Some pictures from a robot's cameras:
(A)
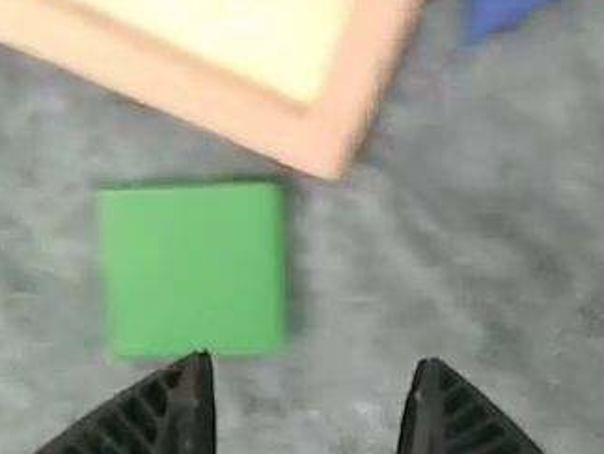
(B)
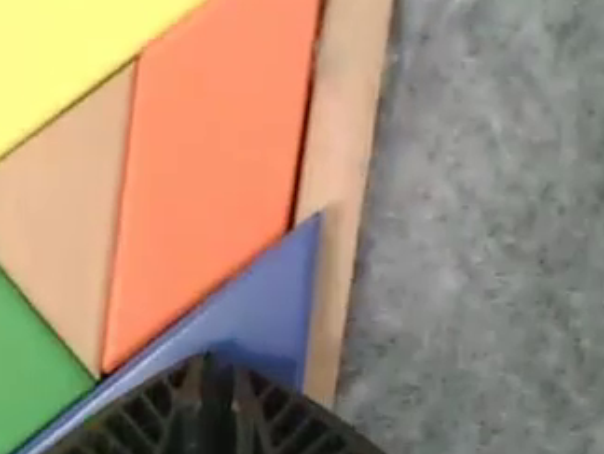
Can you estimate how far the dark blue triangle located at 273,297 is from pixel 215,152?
2.4 cm
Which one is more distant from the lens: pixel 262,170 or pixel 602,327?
pixel 602,327
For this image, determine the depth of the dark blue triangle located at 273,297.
12.9 cm
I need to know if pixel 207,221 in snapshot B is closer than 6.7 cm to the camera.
nope
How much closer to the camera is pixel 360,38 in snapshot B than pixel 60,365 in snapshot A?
5.0 cm
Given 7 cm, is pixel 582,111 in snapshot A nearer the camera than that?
nope
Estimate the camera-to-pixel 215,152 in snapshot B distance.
12.8 cm
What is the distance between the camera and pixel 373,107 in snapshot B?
13.3 cm
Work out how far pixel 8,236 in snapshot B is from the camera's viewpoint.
12.4 cm
